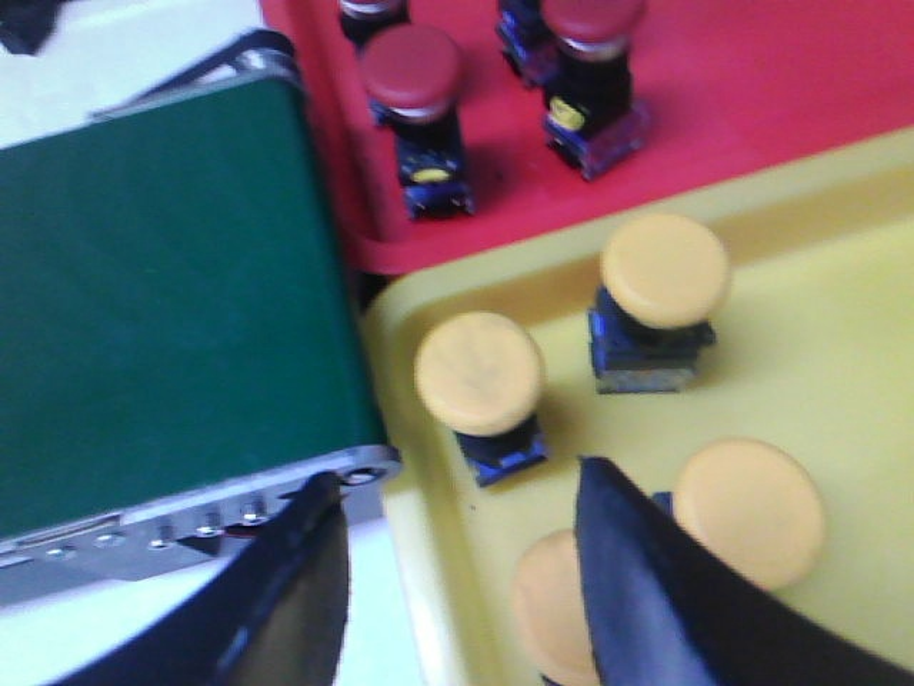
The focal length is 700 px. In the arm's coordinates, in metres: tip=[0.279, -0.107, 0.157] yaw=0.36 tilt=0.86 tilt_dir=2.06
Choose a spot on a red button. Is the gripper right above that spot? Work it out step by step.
Red button: pixel (410, 63)
Spot straight below the gripper: (509, 585)
Error right in the picture ≈ -0.025 m
Error up in the picture ≈ 0.184 m
Picture right, in the arm's axes = (cos(yaw), sin(yaw)) = (cos(0.36), sin(0.36)) = (0.936, 0.352)
Picture up, in the arm's axes = (-sin(yaw), cos(yaw)) = (-0.352, 0.936)
Move = error right * picture right + error up * picture up = -0.025 * (0.936, 0.352) + 0.184 * (-0.352, 0.936) = (-0.088, 0.163) m
Goal = tip + move = (0.279, -0.107) + (-0.088, 0.163) = (0.191, 0.056) m
Length of the move = sqrt((-0.088)^2 + 0.163^2) = 0.185 m
Lined up (within 0.02 m)? 0.185 >= 0.02, so no
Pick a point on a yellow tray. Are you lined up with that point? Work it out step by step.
Yellow tray: pixel (807, 372)
Spot straight below the gripper: (509, 585)
Error right in the picture ≈ 0.116 m
Error up in the picture ≈ 0.086 m
Picture right, in the arm's axes = (cos(yaw), sin(yaw)) = (cos(0.36), sin(0.36)) = (0.936, 0.352)
Picture up, in the arm's axes = (-sin(yaw), cos(yaw)) = (-0.352, 0.936)
Move = error right * picture right + error up * picture up = 0.116 * (0.936, 0.352) + 0.086 * (-0.352, 0.936) = (0.078, 0.121) m
Goal = tip + move = (0.279, -0.107) + (0.078, 0.121) = (0.357, 0.014) m
Length of the move = sqrt(0.078^2 + 0.121^2) = 0.144 m
Lined up (within 0.02 m)? 0.144 >= 0.02, so no
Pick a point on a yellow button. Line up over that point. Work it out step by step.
Yellow button: pixel (664, 265)
Spot straight below the gripper: (509, 585)
Error right in the picture ≈ 0.054 m
Error up in the picture ≈ 0.091 m
Picture right, in the arm's axes = (cos(yaw), sin(yaw)) = (cos(0.36), sin(0.36)) = (0.936, 0.352)
Picture up, in the arm's axes = (-sin(yaw), cos(yaw)) = (-0.352, 0.936)
Move = error right * picture right + error up * picture up = 0.054 * (0.936, 0.352) + 0.091 * (-0.352, 0.936) = (0.019, 0.104) m
Goal = tip + move = (0.279, -0.107) + (0.019, 0.104) = (0.298, -0.003) m
Length of the move = sqrt(0.019^2 + 0.104^2) = 0.106 m
Lined up before moving (within 0.02 m)? 0.106 >= 0.02, so no
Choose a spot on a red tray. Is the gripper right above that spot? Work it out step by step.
Red tray: pixel (750, 86)
Spot straight below the gripper: (509, 585)
Error right in the picture ≈ 0.125 m
Error up in the picture ≈ 0.236 m
Picture right, in the arm's axes = (cos(yaw), sin(yaw)) = (cos(0.36), sin(0.36)) = (0.936, 0.352)
Picture up, in the arm's axes = (-sin(yaw), cos(yaw)) = (-0.352, 0.936)
Move = error right * picture right + error up * picture up = 0.125 * (0.936, 0.352) + 0.236 * (-0.352, 0.936) = (0.034, 0.265) m
Goal = tip + move = (0.279, -0.107) + (0.034, 0.265) = (0.313, 0.158) m
Length of the move = sqrt(0.034^2 + 0.265^2) = 0.267 m
Lined up (within 0.02 m)? 0.267 >= 0.02, so no
